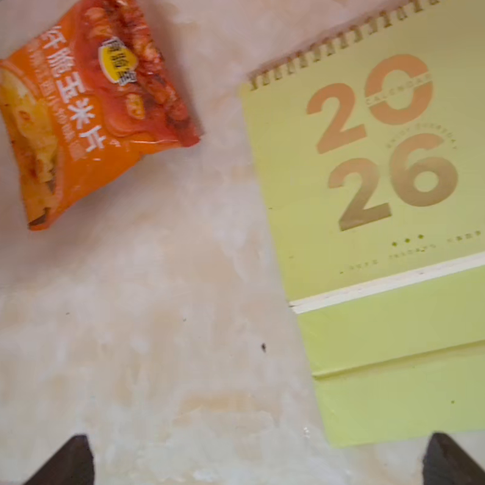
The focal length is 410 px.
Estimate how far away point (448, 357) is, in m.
0.220
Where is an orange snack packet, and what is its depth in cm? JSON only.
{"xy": [86, 97], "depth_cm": 27.4}
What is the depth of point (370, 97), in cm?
23.9
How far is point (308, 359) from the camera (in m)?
0.251
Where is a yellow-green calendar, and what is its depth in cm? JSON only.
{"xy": [444, 288], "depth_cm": 22.0}
